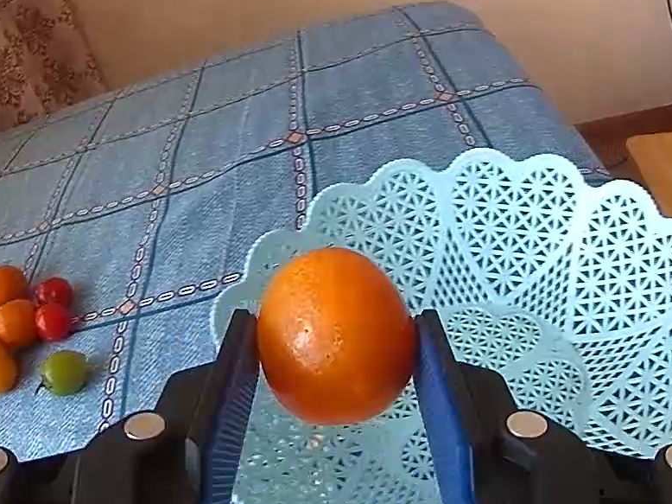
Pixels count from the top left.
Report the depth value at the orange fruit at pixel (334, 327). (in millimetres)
Roughly 108 mm.
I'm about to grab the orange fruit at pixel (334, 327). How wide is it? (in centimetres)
Roughly 3.4 cm.
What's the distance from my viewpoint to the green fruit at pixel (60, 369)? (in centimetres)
Roughly 28.1 cm.
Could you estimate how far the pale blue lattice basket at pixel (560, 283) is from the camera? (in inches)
Roughly 9.8 in.
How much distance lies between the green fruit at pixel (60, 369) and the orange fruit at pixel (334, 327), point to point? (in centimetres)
Roughly 25.2 cm.
